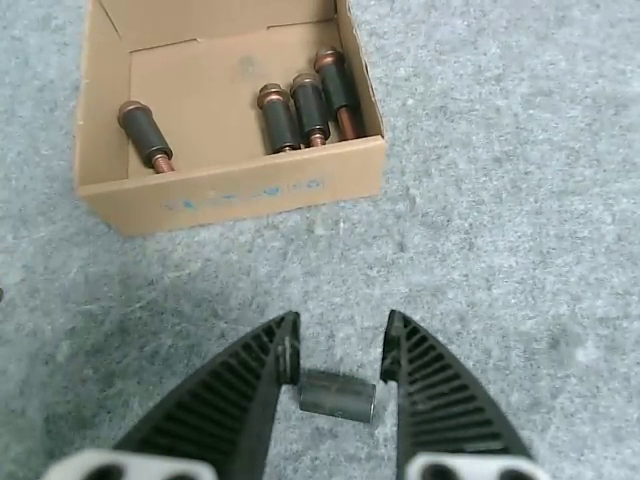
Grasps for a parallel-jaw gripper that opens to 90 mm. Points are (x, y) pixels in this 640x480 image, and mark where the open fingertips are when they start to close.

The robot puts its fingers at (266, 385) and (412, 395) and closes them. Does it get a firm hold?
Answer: Yes

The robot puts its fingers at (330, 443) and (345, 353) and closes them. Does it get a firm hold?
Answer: Yes

